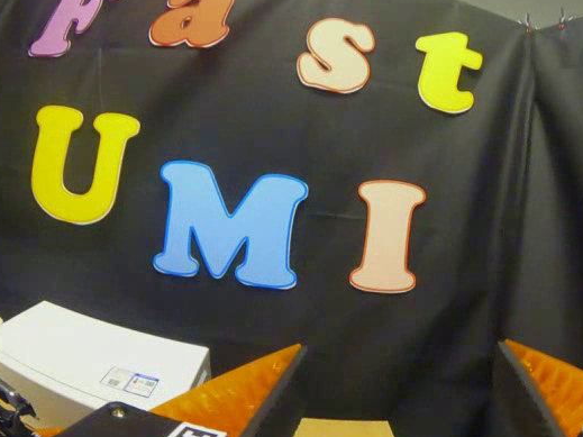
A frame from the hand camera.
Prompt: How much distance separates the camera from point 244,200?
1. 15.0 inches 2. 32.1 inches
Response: 2. 32.1 inches

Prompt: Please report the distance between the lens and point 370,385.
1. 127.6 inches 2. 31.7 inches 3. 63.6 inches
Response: 2. 31.7 inches

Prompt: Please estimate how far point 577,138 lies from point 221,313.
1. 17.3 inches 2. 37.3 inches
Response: 2. 37.3 inches

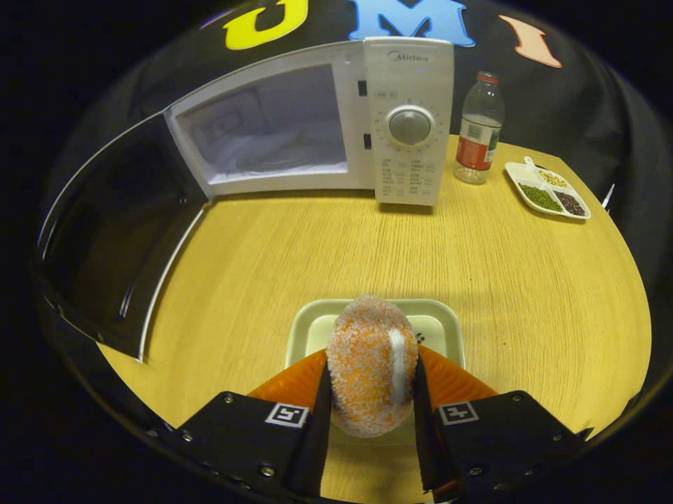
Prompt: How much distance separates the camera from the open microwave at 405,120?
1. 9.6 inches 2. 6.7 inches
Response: 2. 6.7 inches

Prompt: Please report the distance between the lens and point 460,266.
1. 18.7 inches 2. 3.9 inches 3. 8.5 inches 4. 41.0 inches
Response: 3. 8.5 inches

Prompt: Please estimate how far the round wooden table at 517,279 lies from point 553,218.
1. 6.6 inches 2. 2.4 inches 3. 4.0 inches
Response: 1. 6.6 inches

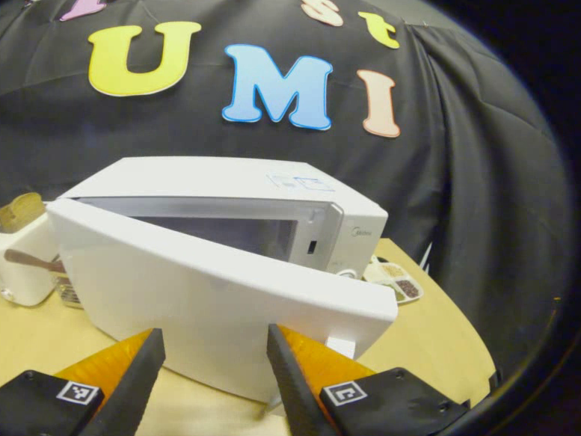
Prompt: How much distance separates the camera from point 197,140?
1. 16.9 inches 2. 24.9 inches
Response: 2. 24.9 inches

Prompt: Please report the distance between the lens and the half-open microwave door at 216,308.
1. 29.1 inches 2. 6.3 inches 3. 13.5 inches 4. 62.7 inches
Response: 2. 6.3 inches

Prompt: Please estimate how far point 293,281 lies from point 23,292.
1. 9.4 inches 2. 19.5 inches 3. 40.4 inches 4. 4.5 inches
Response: 2. 19.5 inches

